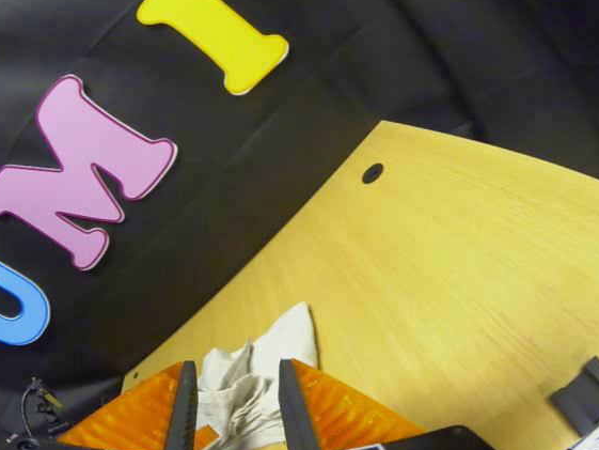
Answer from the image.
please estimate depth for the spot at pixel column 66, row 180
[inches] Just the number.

21.8

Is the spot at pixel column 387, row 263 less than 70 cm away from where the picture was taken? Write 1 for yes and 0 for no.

1

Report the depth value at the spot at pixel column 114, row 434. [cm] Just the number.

8.0

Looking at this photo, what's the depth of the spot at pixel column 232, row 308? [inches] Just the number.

28.7

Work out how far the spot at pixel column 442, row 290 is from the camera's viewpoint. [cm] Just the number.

38.9

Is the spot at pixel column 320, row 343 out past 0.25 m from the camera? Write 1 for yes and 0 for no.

1

